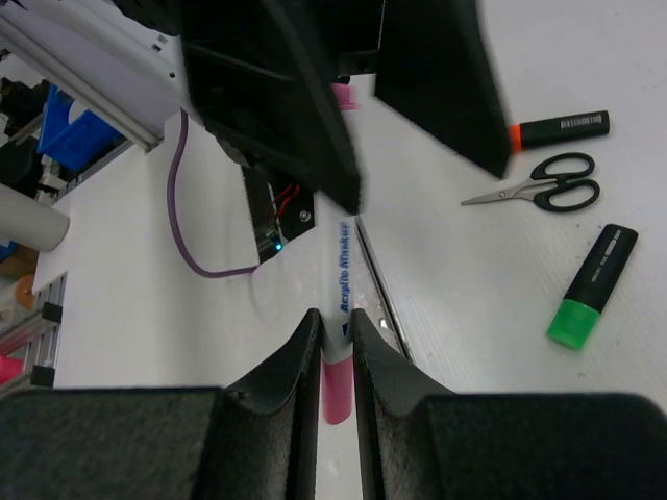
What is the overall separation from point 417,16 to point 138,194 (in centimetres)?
67.9

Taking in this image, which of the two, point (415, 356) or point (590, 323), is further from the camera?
point (415, 356)

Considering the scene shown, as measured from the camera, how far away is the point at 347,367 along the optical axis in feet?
0.506

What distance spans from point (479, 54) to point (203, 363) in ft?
1.476

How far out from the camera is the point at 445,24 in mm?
116

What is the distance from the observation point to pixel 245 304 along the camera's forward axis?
479mm

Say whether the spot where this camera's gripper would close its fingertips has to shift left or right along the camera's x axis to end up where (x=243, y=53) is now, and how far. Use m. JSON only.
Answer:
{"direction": "left", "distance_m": 0.030}

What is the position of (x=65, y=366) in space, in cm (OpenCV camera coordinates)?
(-40.5, 16.1, 59.3)

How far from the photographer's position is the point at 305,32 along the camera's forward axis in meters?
0.104

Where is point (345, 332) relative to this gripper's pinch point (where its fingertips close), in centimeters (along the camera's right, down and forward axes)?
(0.3, 1.0, 0.0)

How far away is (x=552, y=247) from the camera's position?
346 millimetres

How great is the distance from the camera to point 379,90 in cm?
15.0

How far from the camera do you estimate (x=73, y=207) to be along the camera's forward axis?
2.578ft

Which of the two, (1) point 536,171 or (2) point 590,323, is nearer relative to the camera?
(2) point 590,323

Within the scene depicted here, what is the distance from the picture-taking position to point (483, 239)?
1.243ft

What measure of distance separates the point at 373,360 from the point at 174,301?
1.654 ft

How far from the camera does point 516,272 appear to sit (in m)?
0.352

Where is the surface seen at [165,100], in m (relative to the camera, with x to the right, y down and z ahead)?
(-0.309, -0.273, 0.711)

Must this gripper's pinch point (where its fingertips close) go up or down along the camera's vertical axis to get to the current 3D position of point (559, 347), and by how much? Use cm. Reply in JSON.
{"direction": "down", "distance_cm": 5.2}

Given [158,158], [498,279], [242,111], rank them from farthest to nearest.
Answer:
[158,158], [498,279], [242,111]

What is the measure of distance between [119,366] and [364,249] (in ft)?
1.208

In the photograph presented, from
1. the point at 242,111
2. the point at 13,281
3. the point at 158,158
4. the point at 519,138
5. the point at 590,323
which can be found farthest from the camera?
the point at 13,281

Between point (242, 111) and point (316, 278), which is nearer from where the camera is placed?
point (242, 111)

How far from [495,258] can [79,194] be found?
791 millimetres

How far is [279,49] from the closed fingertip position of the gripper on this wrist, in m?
0.085

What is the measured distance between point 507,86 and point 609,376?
0.305 m

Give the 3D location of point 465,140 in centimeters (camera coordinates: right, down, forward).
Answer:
(3.7, -3.5, 12.1)
